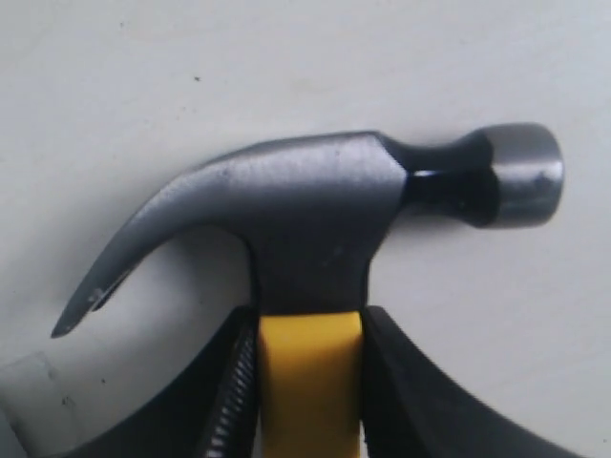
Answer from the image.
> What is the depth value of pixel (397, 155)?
Roughly 90 millimetres.
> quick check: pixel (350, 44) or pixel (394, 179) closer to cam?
Pixel (394, 179).
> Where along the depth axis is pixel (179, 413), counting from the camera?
Roughly 72 millimetres.
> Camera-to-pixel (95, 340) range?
Roughly 125 millimetres.
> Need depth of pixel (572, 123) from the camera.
Roughly 113 millimetres.
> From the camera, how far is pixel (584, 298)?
Roughly 122 millimetres.
